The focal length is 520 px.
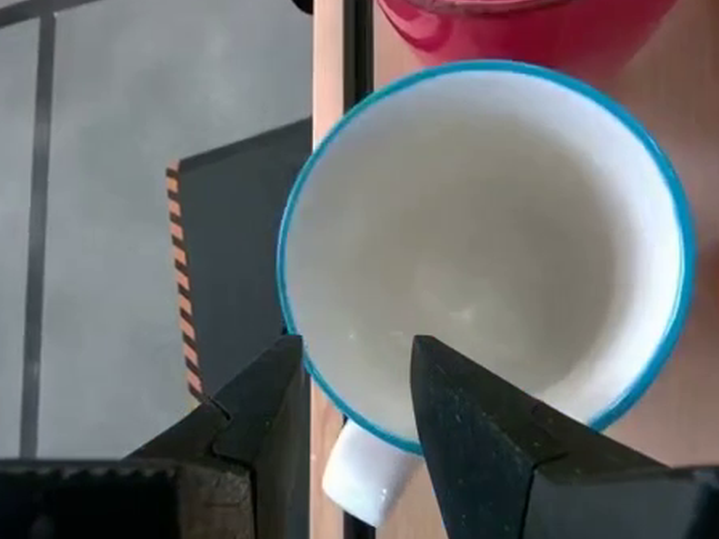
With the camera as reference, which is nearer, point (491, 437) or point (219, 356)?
point (491, 437)

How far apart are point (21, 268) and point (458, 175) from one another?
5.600 ft

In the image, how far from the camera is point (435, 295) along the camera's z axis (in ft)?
0.415

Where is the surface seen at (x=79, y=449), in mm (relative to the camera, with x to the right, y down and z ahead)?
(-765, 494, 1352)

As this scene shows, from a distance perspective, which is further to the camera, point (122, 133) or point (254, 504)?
point (122, 133)

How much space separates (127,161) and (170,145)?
149 millimetres

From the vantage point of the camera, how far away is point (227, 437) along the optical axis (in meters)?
0.063

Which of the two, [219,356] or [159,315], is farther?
[159,315]

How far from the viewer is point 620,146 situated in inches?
3.89

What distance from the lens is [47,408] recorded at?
55.08 inches

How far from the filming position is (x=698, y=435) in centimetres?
18.2

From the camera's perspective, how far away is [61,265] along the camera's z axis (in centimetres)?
141.9

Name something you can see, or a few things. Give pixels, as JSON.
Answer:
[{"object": "white mug", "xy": [487, 249]}]

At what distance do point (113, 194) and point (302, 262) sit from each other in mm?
1435

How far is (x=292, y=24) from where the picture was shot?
1.236 meters

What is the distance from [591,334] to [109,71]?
161.4 cm

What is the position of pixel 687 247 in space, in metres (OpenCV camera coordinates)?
(0.056, -0.004, 0.094)

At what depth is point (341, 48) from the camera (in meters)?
0.264
